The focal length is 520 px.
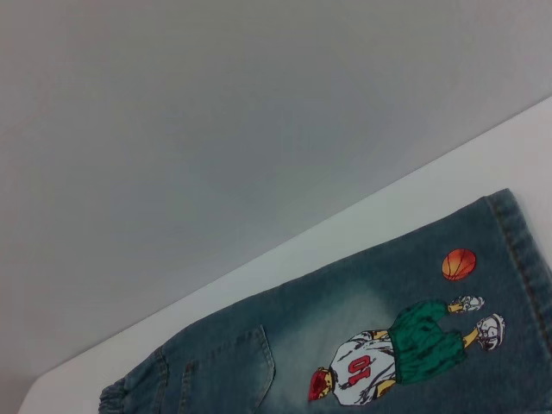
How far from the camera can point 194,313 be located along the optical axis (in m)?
0.657

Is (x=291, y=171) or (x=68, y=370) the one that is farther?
(x=68, y=370)

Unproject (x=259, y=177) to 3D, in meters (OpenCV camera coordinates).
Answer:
(-0.025, -0.033, 0.542)

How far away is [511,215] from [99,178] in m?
0.400

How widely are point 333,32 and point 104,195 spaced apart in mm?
305

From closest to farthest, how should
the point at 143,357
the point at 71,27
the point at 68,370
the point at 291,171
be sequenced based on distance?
the point at 71,27 → the point at 291,171 → the point at 143,357 → the point at 68,370

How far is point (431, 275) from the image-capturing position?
16.02 inches

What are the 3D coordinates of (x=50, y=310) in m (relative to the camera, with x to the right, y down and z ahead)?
(-0.324, 0.141, 0.735)

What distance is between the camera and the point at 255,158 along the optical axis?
0.524 m

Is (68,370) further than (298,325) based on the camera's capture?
Yes

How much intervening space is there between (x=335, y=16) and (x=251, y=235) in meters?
0.276

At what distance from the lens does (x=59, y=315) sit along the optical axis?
745mm

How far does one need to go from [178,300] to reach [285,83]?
0.369 meters

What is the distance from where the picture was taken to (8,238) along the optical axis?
0.628m

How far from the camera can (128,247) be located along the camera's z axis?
63.4cm

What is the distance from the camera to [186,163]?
53.3 cm

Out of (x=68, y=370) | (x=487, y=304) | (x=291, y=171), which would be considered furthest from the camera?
(x=68, y=370)

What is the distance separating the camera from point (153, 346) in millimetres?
677

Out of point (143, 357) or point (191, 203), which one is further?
point (143, 357)

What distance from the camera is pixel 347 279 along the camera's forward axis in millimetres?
471

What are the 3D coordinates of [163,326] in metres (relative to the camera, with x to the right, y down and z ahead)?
(-0.158, 0.155, 0.692)

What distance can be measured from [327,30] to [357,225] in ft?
0.657

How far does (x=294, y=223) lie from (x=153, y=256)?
0.185 metres
